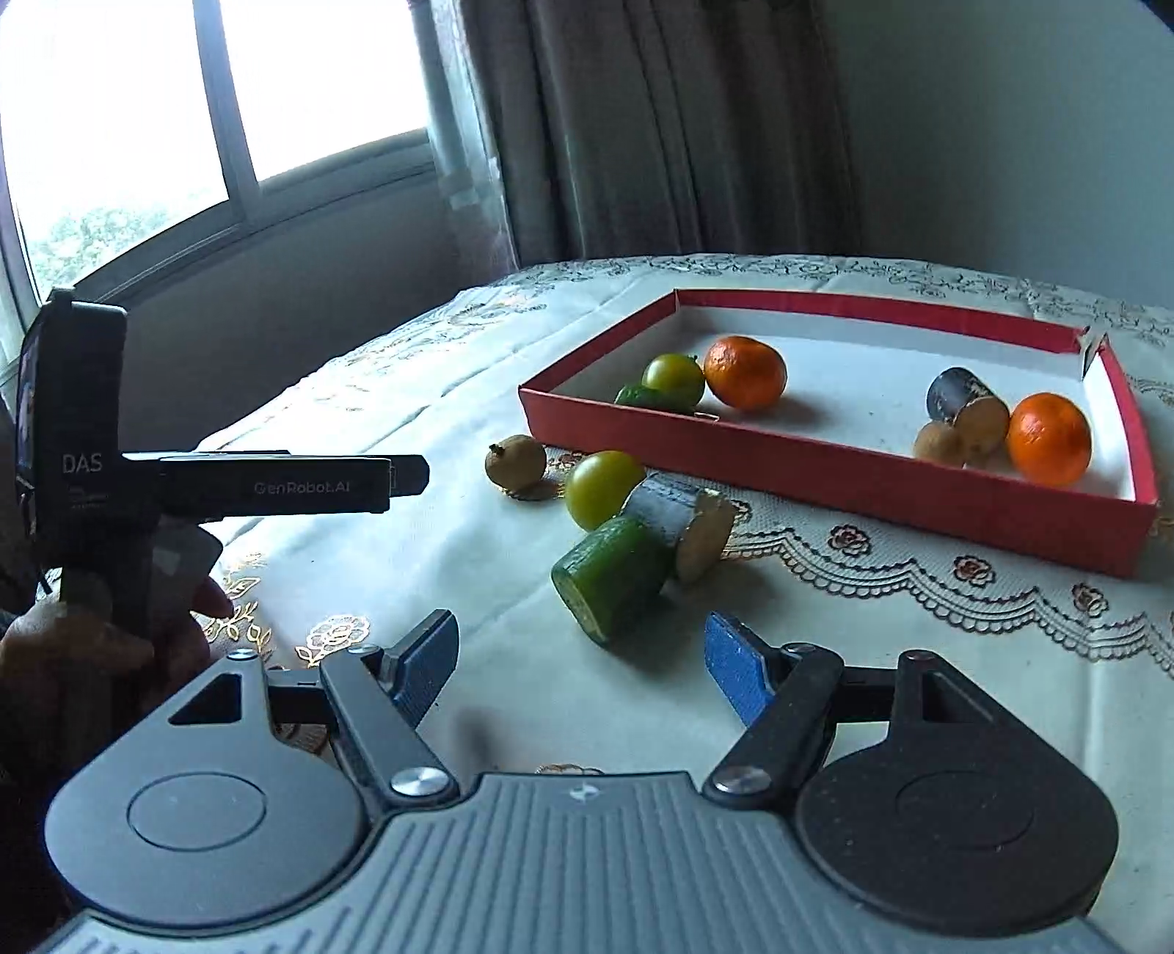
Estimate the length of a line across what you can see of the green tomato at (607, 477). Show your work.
Actual span ≈ 3.5 cm
Edge pixels: (570, 515), (630, 456)
Span in the image = √((630 − 570)² + (515 − 456)²) = 84 px
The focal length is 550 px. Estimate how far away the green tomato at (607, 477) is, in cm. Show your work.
Distance from the camera = focal length × actual span / span in the image = 550 × 3.5 / 84 = 22.9 cm
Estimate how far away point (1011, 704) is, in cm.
11.9
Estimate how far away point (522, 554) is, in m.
0.233
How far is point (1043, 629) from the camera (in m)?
0.134
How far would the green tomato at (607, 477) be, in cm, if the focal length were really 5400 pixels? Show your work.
Distance from the camera = focal length × actual span / span in the image = 5400 × 3.5 / 84 = 225.0 cm
